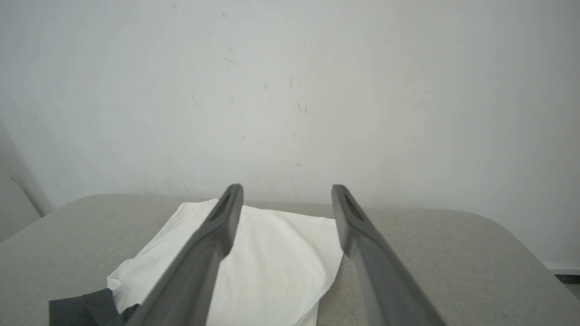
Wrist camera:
distance camera pixel (495, 232)
I need it in cm.
Around 42.0 cm.
What's the length of the vector from pixel (186, 93) to pixel (495, 232)? I need it in cm.
Around 76.0 cm.
Of pixel (428, 252) and pixel (186, 93), which one is farther from the camera?
Pixel (186, 93).
Estimate the distance that separates pixel (144, 215) and pixel (527, 131). I need it in cm.
Around 88.1 cm.
i need the depth for pixel (366, 16)
I need it in cm.
Around 44.5 cm.
Let me know the depth of pixel (527, 131). I need it in cm.
Around 47.5 cm.
